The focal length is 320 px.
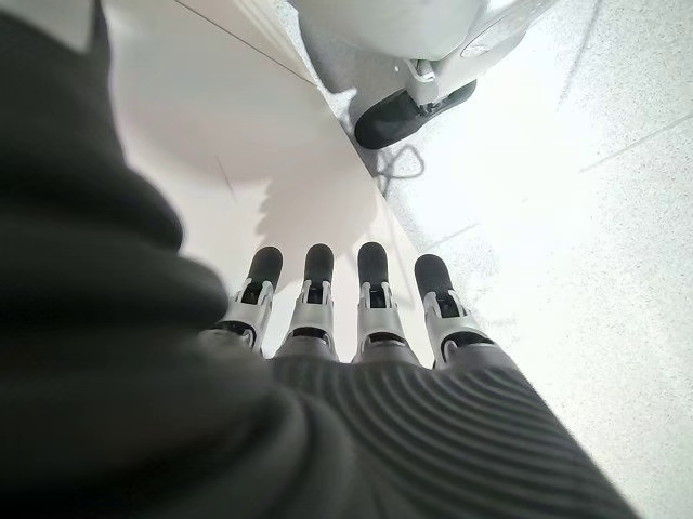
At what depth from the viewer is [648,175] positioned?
0.443 m

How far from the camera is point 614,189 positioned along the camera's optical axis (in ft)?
1.507

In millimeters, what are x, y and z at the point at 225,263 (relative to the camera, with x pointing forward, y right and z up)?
(150, -44, -1)

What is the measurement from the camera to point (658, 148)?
431 mm

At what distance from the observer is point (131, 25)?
165 mm

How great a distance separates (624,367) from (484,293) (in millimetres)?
237

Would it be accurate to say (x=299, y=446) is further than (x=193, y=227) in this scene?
No

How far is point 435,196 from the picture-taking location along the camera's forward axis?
1.748 feet

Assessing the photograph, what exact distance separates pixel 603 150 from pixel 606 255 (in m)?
0.154

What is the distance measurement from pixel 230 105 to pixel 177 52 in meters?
0.043

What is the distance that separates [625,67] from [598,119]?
0.069 meters

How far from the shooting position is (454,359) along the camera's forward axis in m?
0.079

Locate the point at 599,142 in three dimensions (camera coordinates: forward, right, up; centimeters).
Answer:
(45.1, 39.4, 16.7)

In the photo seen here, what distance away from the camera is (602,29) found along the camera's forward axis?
416 mm

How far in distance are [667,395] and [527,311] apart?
244 mm

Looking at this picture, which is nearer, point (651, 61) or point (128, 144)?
point (128, 144)

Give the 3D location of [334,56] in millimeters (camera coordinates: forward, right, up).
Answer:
(523, 24, 330)

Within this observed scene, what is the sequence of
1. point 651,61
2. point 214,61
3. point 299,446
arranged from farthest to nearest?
point 651,61 > point 214,61 > point 299,446

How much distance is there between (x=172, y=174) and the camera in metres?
0.144

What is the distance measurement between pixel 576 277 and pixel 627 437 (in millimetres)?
290

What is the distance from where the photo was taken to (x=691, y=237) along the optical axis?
44.1cm

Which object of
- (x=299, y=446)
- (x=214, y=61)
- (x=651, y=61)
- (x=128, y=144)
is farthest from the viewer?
(x=651, y=61)
